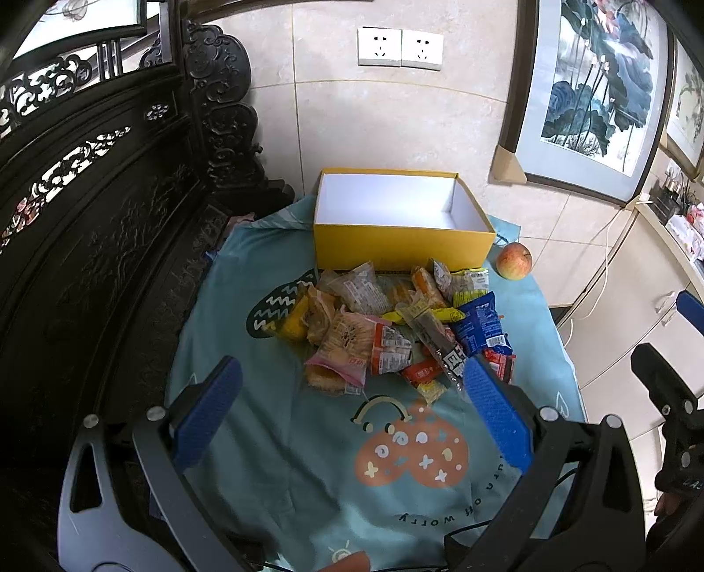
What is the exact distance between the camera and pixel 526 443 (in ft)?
0.18

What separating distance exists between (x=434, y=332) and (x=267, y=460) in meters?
0.29

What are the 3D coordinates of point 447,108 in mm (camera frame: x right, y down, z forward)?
(212, -377, 476)

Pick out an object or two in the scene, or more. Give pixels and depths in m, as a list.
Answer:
- teal printed cloth (273, 440): 0.308 m

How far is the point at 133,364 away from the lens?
273 millimetres

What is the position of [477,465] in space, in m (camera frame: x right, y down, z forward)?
(0.174, 0.255, 0.279)

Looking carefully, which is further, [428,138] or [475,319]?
[428,138]

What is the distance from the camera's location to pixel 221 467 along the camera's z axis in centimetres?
27.0

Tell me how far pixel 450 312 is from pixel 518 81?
1.718ft

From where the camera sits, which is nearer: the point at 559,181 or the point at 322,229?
the point at 322,229

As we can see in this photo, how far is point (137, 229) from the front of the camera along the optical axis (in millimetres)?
308

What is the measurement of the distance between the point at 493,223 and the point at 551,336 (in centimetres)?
32.2

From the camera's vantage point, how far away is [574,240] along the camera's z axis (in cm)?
74.1

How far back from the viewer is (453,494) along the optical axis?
0.25 m

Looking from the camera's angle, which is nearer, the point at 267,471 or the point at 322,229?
the point at 267,471

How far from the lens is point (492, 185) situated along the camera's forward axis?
617mm

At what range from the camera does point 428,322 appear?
364 mm

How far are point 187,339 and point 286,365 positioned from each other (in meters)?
0.17
